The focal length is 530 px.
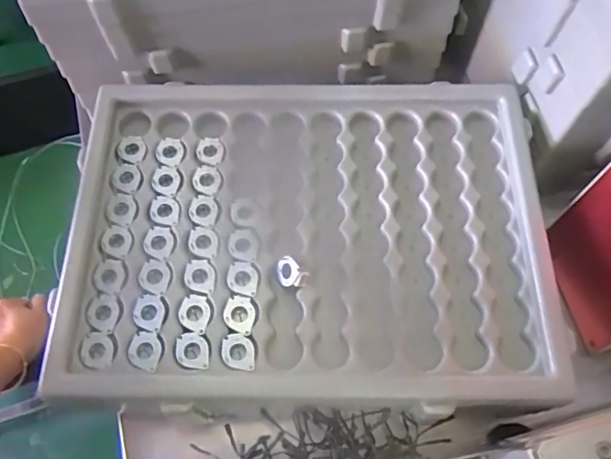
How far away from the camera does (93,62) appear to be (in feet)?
1.67

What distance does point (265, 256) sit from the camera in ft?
1.44

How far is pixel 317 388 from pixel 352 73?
1.156 ft

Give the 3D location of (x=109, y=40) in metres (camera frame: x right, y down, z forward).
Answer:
(-0.182, -0.175, 0.490)

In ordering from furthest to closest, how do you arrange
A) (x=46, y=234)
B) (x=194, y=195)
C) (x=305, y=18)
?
1. (x=46, y=234)
2. (x=305, y=18)
3. (x=194, y=195)

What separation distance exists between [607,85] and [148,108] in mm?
395

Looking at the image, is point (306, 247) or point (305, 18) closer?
point (306, 247)

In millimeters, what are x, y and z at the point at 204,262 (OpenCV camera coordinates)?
(-84, 27, 437)

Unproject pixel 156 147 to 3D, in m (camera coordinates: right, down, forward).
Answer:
(-0.136, -0.075, 0.481)

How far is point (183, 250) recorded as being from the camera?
1.457 ft

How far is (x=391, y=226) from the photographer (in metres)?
0.45

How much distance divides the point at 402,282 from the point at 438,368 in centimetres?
8.0

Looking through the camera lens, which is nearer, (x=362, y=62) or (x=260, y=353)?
(x=260, y=353)

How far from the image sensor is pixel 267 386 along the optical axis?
1.274 ft

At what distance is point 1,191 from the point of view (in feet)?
2.96

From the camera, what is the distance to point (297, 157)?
1.585 ft

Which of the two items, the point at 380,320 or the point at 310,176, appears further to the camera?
the point at 310,176

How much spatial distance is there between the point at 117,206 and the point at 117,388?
0.16m

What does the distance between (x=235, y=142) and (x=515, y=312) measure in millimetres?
287

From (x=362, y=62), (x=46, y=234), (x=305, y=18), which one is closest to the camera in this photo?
(x=305, y=18)

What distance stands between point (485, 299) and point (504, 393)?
0.259 ft

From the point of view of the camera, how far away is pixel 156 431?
0.55m

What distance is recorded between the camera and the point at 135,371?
397 mm
